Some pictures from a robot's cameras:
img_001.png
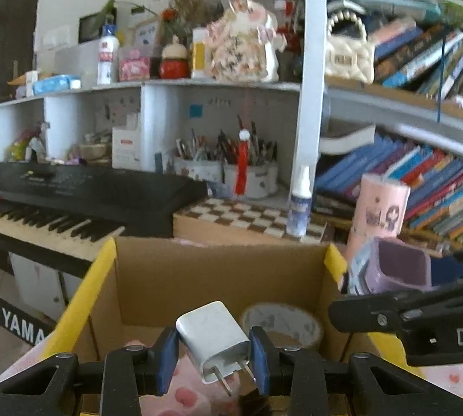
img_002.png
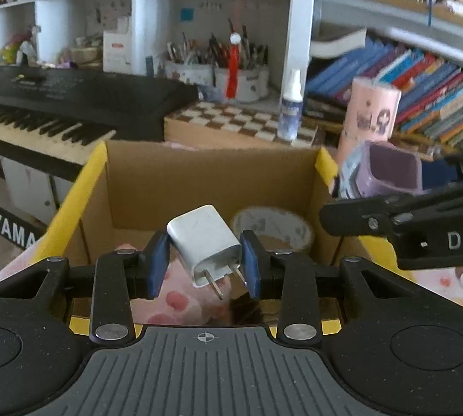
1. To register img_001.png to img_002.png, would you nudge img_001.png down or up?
Up.
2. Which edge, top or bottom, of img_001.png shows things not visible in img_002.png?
Top.
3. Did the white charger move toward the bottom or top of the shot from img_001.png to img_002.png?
Top.
